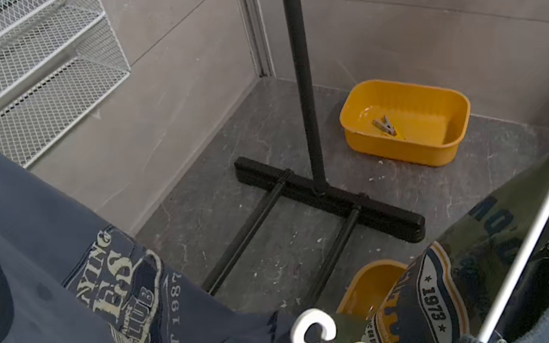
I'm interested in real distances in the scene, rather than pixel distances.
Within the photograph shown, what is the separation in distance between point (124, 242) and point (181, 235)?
32.5cm

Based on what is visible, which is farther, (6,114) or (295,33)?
(6,114)

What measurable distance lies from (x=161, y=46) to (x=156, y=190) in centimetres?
26.4

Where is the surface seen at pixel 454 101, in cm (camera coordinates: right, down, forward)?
(37.2, -13.5, 79.9)

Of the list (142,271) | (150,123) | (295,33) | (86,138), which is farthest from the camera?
(150,123)

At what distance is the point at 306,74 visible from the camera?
572 mm

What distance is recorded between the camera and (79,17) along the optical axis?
0.57m

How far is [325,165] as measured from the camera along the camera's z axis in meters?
0.82

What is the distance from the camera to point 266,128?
36.72 inches

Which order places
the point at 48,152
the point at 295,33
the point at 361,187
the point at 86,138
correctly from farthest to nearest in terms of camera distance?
the point at 361,187
the point at 86,138
the point at 48,152
the point at 295,33

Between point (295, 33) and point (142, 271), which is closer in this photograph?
point (142, 271)

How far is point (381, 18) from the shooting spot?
86.9cm

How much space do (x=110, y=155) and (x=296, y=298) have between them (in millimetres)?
407

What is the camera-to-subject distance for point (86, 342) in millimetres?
284

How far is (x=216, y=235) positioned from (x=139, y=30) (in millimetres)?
368

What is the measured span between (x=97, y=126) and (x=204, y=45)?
29.8 centimetres

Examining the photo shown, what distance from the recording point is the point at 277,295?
2.121 feet

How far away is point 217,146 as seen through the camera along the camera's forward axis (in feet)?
3.02

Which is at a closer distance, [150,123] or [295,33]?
[295,33]

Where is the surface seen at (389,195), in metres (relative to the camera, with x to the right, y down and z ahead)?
(0.218, 0.042, 0.734)

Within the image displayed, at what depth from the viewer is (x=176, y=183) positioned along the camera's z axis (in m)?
0.87

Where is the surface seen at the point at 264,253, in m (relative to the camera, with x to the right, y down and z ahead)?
(-0.014, 0.135, 0.705)

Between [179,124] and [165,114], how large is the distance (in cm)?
4.3
